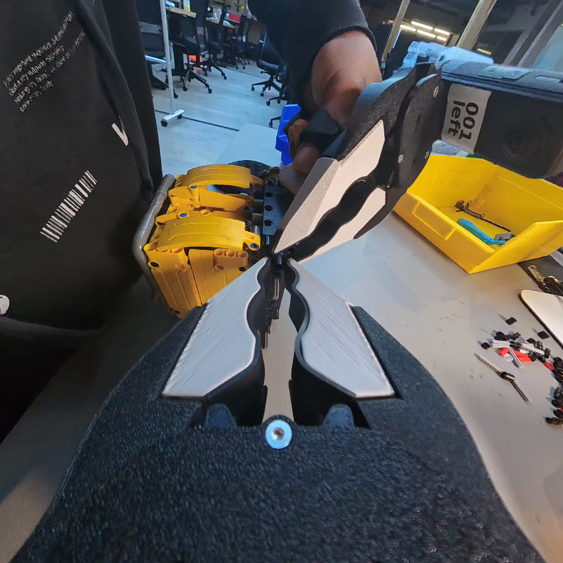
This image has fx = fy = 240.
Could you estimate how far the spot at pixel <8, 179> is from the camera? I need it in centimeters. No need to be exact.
12 cm
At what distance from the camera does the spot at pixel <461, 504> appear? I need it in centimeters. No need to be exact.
4 cm
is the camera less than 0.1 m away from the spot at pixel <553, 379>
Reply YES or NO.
NO
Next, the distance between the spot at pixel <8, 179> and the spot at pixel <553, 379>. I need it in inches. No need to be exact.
19 in
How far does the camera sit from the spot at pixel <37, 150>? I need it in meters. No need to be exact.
0.13 m
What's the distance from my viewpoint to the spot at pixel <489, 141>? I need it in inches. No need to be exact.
6 in
